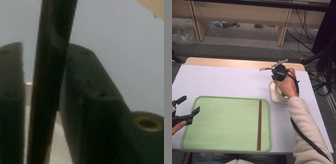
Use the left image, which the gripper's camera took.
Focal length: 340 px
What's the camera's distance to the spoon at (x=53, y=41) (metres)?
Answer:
0.075
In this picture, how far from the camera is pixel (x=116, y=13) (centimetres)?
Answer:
24.2
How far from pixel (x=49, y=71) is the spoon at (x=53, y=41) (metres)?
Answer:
0.007
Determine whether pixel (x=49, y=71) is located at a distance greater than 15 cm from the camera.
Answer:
No
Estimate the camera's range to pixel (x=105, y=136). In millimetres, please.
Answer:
80
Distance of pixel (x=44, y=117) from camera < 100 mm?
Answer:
Yes
